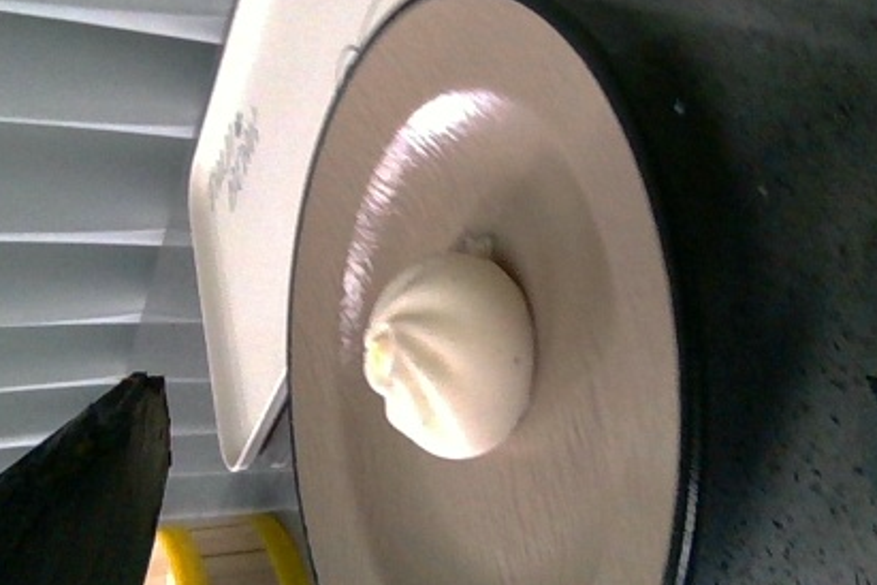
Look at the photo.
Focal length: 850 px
end effector tip to the plate at (x=564, y=583) distance ... 13.6 centimeters
the tray at (x=295, y=50) left-right relation to gripper ... Left
the bun at (x=453, y=346) distance (gripper tips) ... 12.6 centimeters
the tray at (x=295, y=50) ahead of fingertips along the tool axis ... 40.7 centimeters
